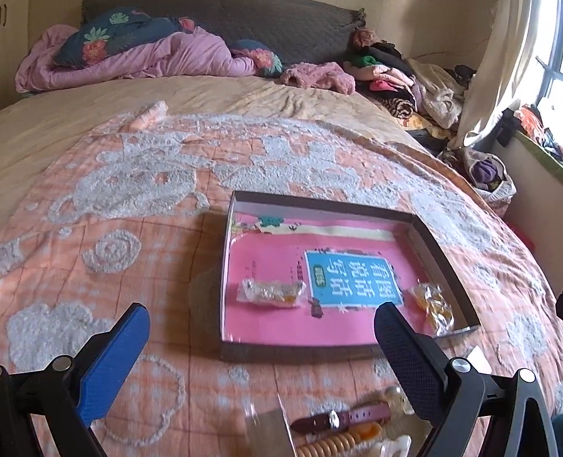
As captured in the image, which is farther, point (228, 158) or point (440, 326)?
point (228, 158)

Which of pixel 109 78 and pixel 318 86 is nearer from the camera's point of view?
pixel 109 78

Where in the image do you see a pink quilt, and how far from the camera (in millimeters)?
(153, 61), 1100 millimeters

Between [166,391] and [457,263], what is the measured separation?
453mm

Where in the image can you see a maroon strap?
(344, 419)

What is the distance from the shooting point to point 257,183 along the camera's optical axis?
468mm

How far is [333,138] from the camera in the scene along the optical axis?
74.4cm

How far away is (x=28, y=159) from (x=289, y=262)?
62.3cm

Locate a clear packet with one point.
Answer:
(271,292)

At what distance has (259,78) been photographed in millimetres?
1330

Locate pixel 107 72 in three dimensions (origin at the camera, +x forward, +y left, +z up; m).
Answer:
(1.008, 0.839, 0.779)

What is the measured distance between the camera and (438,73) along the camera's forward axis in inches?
60.29

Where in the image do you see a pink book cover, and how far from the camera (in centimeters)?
(283, 318), 27.4 centimeters

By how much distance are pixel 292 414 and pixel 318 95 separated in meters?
1.301

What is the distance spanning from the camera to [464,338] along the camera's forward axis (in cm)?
26.8

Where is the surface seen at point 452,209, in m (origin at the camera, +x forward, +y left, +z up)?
(0.561, -0.403, 0.044)

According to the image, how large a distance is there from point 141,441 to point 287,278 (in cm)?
23.0

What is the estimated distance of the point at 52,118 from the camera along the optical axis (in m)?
0.628

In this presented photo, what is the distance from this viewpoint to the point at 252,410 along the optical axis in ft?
0.641

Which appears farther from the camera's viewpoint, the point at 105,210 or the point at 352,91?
the point at 352,91

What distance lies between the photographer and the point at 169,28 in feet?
3.689
